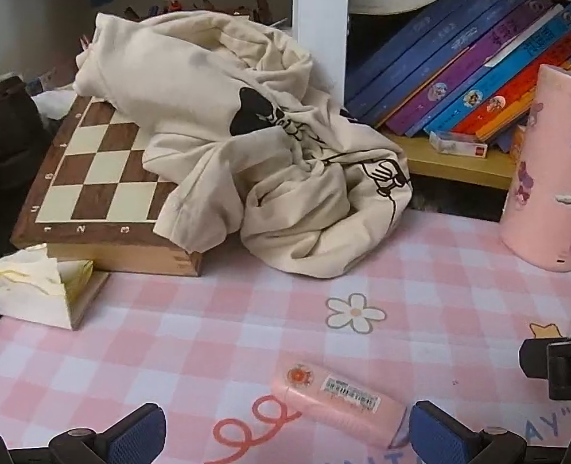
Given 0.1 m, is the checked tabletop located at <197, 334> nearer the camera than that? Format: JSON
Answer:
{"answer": false}
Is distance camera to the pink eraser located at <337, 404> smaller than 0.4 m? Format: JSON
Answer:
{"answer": true}
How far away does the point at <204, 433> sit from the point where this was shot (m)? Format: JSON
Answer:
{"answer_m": 0.19}
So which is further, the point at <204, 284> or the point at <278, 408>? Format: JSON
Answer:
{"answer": "point at <204, 284>"}
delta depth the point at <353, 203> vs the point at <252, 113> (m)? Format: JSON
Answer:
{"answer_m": 0.06}
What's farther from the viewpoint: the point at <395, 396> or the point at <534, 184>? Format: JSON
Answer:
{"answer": "point at <534, 184>"}
